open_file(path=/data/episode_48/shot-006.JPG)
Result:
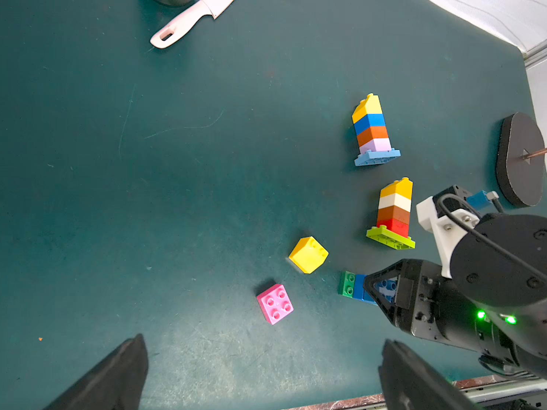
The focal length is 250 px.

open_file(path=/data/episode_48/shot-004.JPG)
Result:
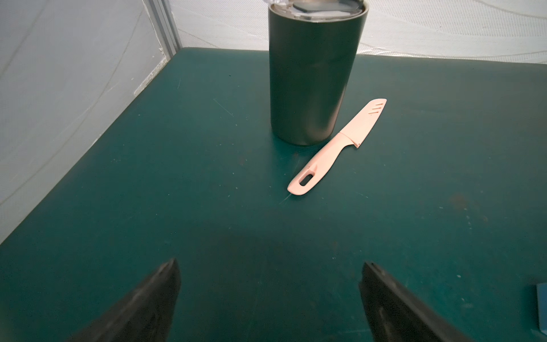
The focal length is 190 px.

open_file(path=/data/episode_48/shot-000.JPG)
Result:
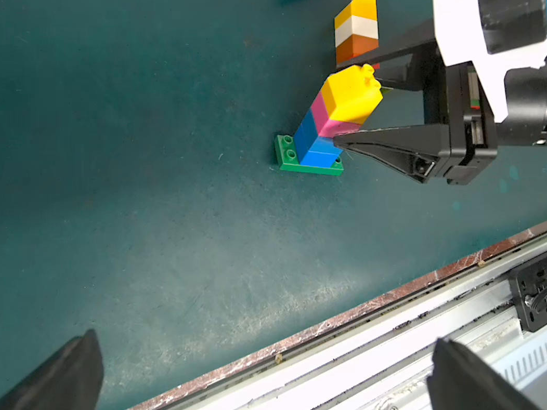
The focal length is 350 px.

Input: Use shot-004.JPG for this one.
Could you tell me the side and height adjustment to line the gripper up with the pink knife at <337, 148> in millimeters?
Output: That's 74 mm right and 9 mm up.
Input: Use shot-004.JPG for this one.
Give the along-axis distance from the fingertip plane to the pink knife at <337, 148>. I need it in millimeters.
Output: 137 mm or so.
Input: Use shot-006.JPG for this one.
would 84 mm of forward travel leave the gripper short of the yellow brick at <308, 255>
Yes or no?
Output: yes
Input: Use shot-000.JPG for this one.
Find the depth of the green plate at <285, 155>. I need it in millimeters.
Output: Close to 312 mm.
